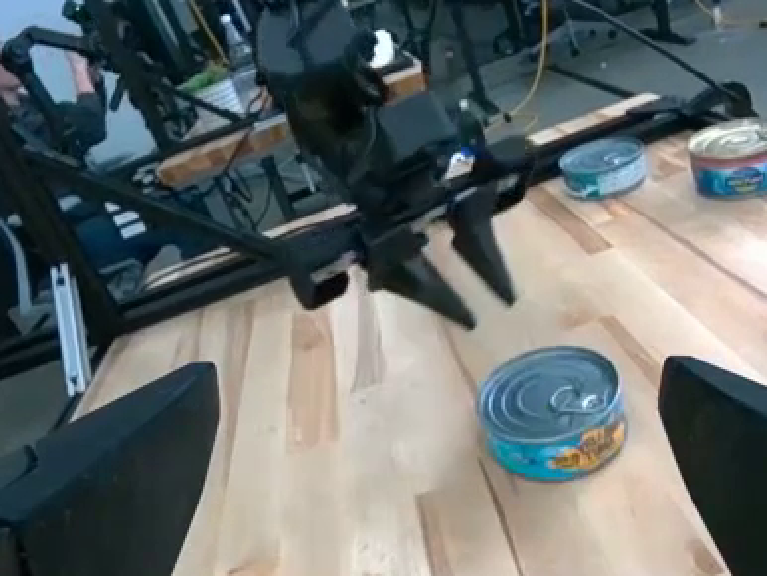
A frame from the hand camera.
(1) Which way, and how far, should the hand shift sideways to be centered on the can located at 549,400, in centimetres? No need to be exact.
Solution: I'd say 8 cm right.
